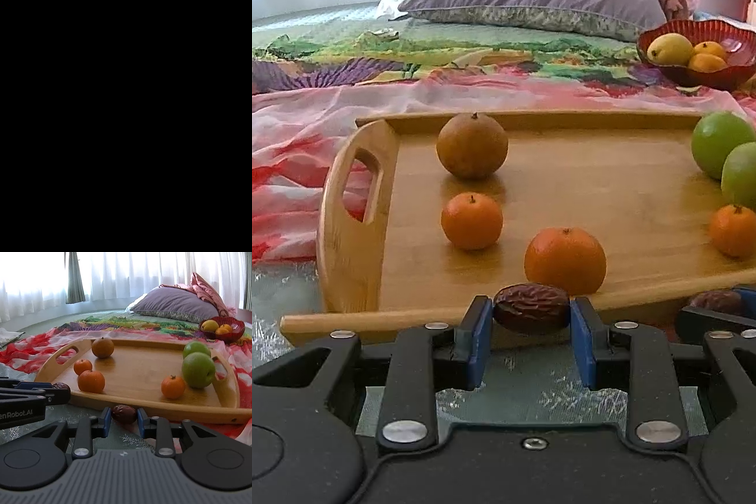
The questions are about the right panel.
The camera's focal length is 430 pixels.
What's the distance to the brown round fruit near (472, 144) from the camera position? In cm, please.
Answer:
29.6 centimetres
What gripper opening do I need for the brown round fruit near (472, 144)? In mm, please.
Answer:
50 millimetres
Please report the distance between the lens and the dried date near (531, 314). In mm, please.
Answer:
150 millimetres
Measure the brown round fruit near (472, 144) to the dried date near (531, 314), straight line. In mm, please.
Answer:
171 millimetres
